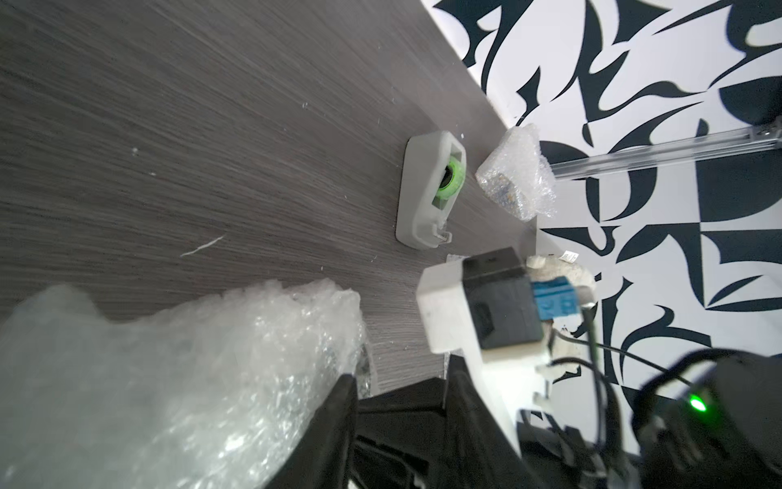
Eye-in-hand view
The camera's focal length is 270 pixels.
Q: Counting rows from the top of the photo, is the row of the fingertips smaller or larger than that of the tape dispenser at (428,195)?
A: larger
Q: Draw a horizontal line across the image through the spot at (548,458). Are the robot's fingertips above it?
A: yes
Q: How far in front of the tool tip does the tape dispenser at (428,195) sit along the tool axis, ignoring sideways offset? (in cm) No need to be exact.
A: approx. 21 cm
